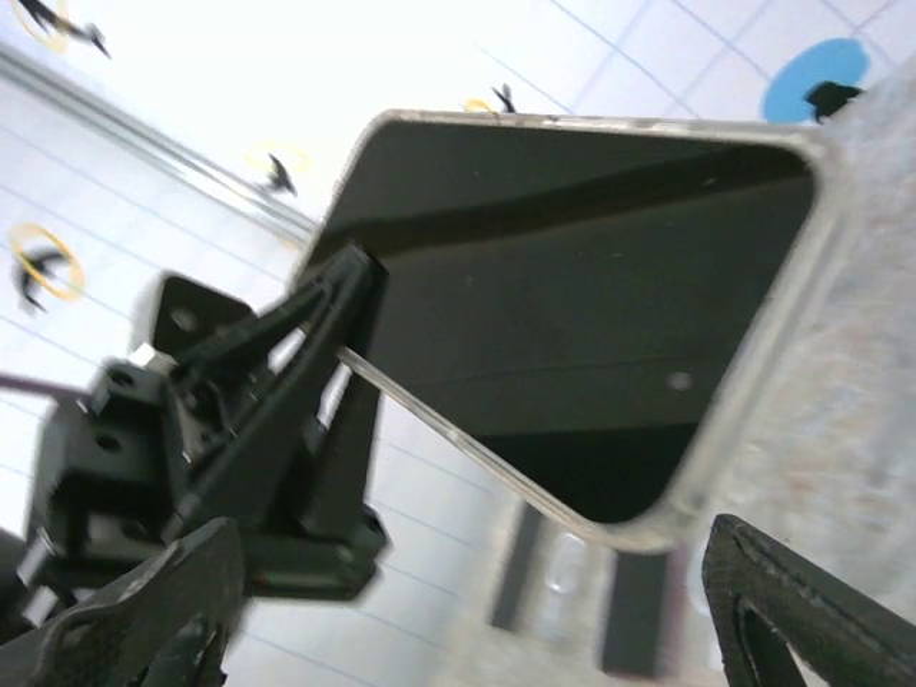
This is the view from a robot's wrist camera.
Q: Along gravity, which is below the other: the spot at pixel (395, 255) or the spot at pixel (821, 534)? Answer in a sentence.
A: Of the spot at pixel (395, 255) and the spot at pixel (821, 534), the spot at pixel (821, 534) is lower.
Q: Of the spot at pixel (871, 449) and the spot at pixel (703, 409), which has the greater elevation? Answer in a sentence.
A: The one that's higher is the spot at pixel (703, 409).
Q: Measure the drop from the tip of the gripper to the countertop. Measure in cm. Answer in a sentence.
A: The fingertips are 23.9 centimeters off the countertop.
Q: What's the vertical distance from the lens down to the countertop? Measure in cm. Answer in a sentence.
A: The camera is 27.5 centimeters above the countertop.
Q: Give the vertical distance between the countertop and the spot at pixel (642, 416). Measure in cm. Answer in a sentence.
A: Relative to the countertop, the height of the spot at pixel (642, 416) is 22.8 centimeters.
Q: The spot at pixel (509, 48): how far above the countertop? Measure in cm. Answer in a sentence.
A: The spot at pixel (509, 48) is 27.3 centimeters above the countertop.
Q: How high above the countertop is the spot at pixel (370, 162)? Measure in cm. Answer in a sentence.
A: The spot at pixel (370, 162) is 29.5 centimeters above the countertop.
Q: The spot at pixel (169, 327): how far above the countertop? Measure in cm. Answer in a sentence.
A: Measured up from the countertop, the spot at pixel (169, 327) is at 33.3 centimeters.
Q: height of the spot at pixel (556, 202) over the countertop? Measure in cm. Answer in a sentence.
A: The spot at pixel (556, 202) is 25.1 centimeters above the countertop.
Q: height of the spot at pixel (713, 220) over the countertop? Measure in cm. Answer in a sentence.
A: The spot at pixel (713, 220) is 23.3 centimeters above the countertop.
